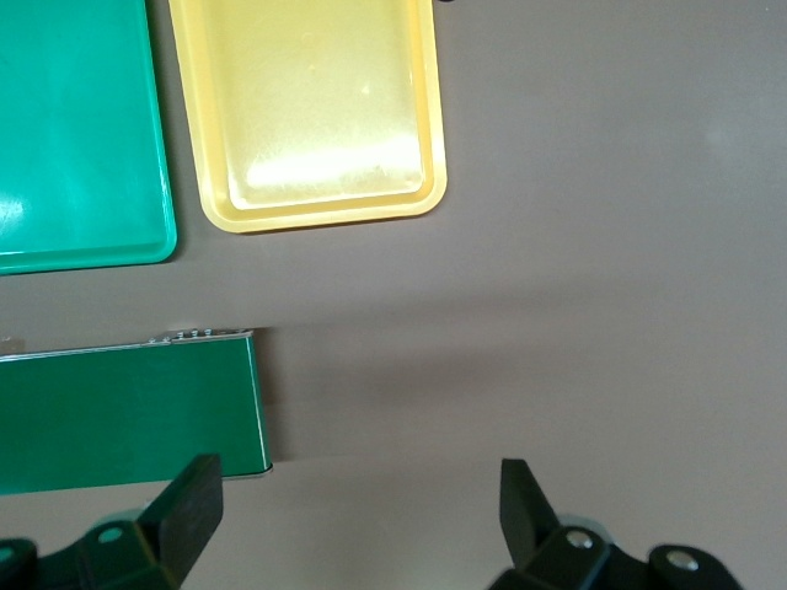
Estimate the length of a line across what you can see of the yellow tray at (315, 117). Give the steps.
True size ≈ 26.3 cm
Opposite edges: (188, 118), (438, 96)
Size in the image = √((438 − 188)² + (118 − 96)²) = 251 px
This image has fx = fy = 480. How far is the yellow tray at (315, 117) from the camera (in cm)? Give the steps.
Distance = focal length × true size ÷ size in the image = 480 × 26.3 ÷ 251 = 50.3 cm
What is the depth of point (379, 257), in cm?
54.3
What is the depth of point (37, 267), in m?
0.53
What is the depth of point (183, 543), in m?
0.12
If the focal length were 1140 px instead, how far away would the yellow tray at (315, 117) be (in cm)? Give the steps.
Distance = focal length × true size ÷ size in the image = 1140 × 26.3 ÷ 251 = 119.5 cm
